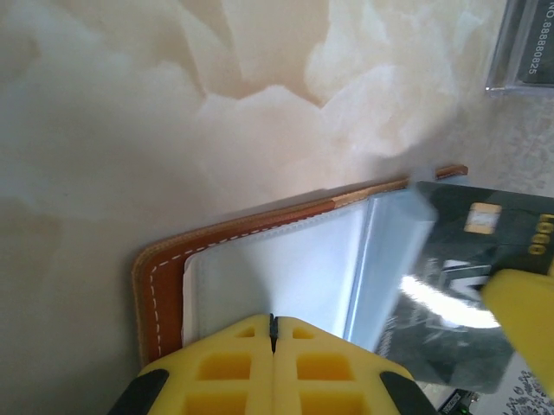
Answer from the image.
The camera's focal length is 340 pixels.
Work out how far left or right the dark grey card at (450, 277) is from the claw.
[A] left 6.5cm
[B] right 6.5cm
[B]
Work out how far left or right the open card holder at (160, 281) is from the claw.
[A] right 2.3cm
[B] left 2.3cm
[B]
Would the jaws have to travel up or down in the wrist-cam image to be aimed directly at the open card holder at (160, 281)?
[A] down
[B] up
[B]
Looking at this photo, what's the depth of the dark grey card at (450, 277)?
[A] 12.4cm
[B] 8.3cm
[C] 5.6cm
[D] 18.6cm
[A]
